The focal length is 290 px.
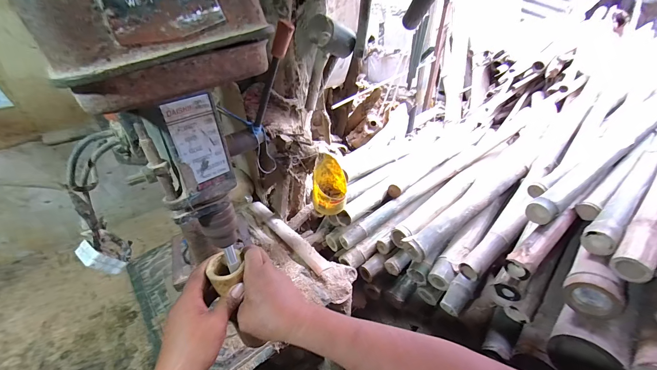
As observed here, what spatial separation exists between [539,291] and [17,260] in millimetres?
1350

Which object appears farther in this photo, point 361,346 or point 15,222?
point 15,222

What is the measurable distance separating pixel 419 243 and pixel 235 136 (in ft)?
1.903

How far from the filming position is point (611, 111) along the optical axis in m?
0.976

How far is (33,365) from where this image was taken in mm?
570

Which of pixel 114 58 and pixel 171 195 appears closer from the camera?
pixel 114 58

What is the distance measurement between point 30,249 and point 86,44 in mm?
1043

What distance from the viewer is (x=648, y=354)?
421 mm

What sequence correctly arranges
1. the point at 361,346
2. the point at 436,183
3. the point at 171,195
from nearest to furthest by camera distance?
1. the point at 171,195
2. the point at 361,346
3. the point at 436,183

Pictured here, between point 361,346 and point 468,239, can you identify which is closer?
point 361,346

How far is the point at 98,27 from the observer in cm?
16.8

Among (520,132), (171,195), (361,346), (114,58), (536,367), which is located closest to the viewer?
(114,58)

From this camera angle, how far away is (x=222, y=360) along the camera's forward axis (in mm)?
524

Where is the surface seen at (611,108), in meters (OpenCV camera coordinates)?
(0.975, -0.264, 0.999)

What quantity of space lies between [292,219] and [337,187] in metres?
0.234

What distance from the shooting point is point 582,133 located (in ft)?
2.983

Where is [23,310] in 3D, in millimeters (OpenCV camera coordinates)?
(-709, 291, 674)

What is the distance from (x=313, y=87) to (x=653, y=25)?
238.8cm

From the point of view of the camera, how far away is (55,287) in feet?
2.420

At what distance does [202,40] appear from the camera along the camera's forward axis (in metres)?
0.200

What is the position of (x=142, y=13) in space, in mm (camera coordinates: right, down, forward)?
(-114, -104, 176)

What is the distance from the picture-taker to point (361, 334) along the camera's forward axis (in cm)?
34.5

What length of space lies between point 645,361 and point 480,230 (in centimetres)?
43.2
